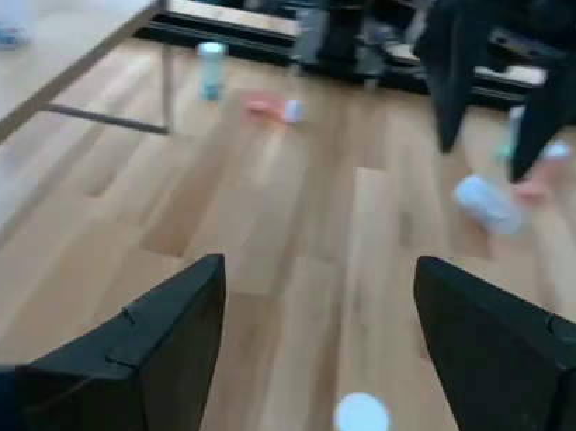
Operator: remaining TCP advance to the white cap seen at 361,413, in centimeters?
Robot: About 7.8 centimetres.
Operator: For alignment with the white cap seen at 361,413, would you move the gripper left or right?
Robot: Right.
